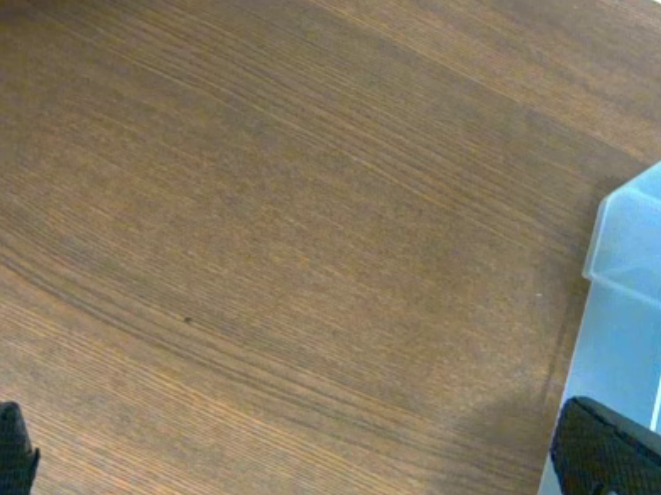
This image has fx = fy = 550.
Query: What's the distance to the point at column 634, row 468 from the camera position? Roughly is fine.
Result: 8 cm.
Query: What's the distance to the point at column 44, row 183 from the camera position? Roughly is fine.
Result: 34 cm.
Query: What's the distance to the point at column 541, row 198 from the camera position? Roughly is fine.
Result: 40 cm.
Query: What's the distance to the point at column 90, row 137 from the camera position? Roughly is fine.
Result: 35 cm.
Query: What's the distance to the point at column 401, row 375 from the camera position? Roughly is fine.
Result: 35 cm.
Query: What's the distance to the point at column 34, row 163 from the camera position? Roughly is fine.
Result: 34 cm.
